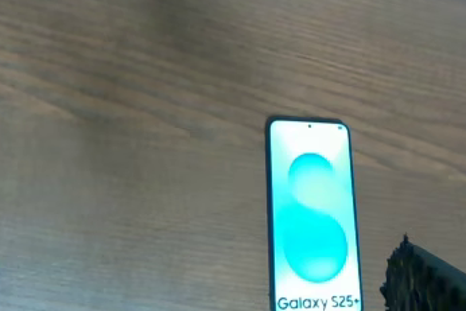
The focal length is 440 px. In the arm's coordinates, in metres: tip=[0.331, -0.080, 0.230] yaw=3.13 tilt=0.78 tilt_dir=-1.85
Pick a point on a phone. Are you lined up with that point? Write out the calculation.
Phone: at (314, 253)
Spot straight below the gripper: (106, 248)
Gap right in the picture ≈ 0.160 m
Gap up in the picture ≈ -0.002 m
Picture right, in the arm's axes = (cos(yaw), sin(yaw)) = (cos(3.13), sin(3.13)) = (-1.000, 0.012)
Picture up, in the arm's axes = (-sin(yaw), cos(yaw)) = (-0.012, -1.000)
Move = gap right × picture right + gap up × picture up = 0.160 × (-1.000, 0.012) + (-0.002) × (-0.012, -1.000) = (-0.160, 0.004) m
Goal = tip + move = (0.331, -0.080) + (-0.160, 0.004) = (0.171, -0.076) m
Length of the move = √((-0.160)² + 0.004²) = 0.160 m
Lined up (within 0.02 m)? 0.160 ≥ 0.02, so no
